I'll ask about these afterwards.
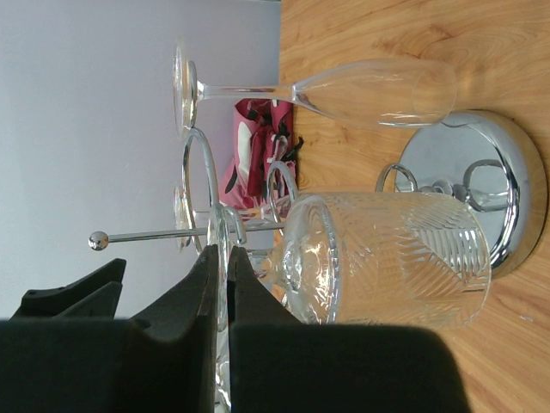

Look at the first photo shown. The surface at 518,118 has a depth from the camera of 28.7 centimetres.
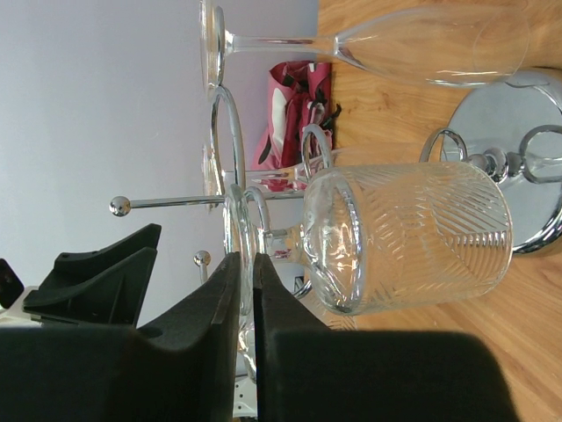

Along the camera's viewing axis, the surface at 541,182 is 26.6 centimetres out.
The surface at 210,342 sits 6.3 centimetres from the camera.
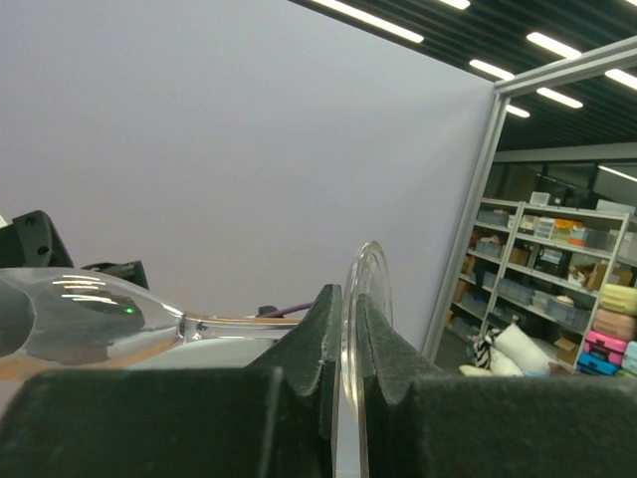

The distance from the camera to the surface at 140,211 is 79.7 centimetres.
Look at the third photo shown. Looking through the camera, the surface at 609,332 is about 346.5 centimetres away.
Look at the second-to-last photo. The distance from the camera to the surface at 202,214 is 85.2 centimetres.
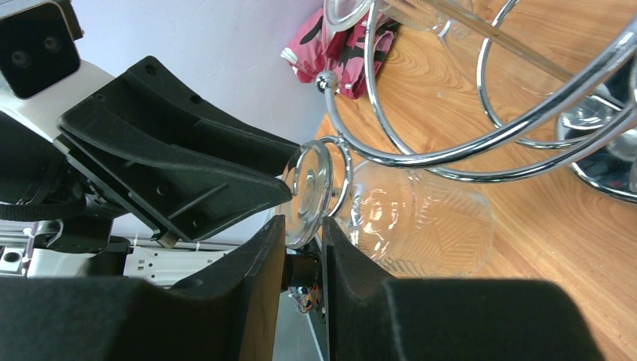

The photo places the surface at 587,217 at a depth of 27.3 centimetres.
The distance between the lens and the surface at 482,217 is 35.3 centimetres.
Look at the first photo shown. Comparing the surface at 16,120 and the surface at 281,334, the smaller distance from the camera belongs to the surface at 281,334.
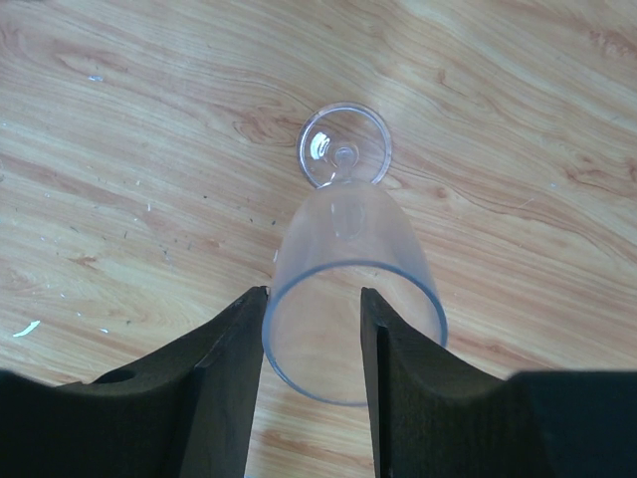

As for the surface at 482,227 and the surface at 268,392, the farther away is the surface at 268,392.
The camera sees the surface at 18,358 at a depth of 40.8 centimetres.
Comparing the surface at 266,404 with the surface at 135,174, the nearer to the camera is the surface at 135,174.
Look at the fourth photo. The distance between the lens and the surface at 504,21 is 37.1 centimetres.
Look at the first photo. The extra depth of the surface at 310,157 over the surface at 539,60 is 36.9 centimetres.
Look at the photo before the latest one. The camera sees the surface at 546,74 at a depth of 32.2 centimetres.
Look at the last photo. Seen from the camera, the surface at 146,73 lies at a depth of 29.3 centimetres.
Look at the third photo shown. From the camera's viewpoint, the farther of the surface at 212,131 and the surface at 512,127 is the surface at 512,127.
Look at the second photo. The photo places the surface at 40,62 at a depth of 66.9 centimetres.
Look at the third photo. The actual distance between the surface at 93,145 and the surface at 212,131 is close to 20.0 centimetres.
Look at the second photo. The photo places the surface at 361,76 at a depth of 55.8 centimetres.
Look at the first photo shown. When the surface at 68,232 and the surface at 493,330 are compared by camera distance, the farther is the surface at 68,232.
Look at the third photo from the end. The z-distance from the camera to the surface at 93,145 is 76.3 centimetres.
